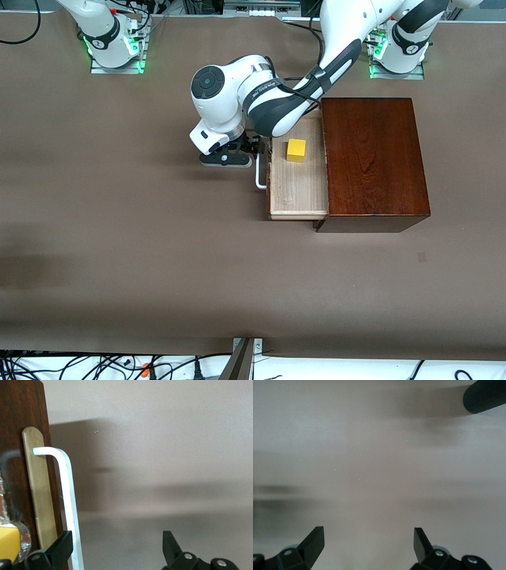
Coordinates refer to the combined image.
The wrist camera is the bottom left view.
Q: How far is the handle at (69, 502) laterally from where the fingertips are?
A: Left: 4.5 cm
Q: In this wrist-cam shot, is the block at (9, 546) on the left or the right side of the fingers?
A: Left
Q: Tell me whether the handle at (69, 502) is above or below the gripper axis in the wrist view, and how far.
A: Up: 3.9 cm
